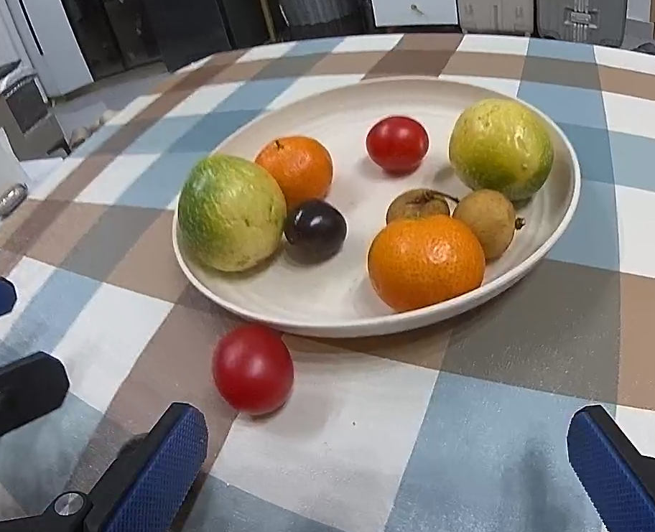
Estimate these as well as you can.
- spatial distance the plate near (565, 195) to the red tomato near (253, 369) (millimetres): 144
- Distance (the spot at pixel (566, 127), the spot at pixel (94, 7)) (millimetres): 3242
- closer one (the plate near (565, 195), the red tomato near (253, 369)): red tomato
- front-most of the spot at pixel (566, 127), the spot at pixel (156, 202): spot at pixel (566, 127)
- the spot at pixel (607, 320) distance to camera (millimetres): 141
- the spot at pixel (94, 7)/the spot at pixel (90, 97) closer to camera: spot at pixel (94, 7)
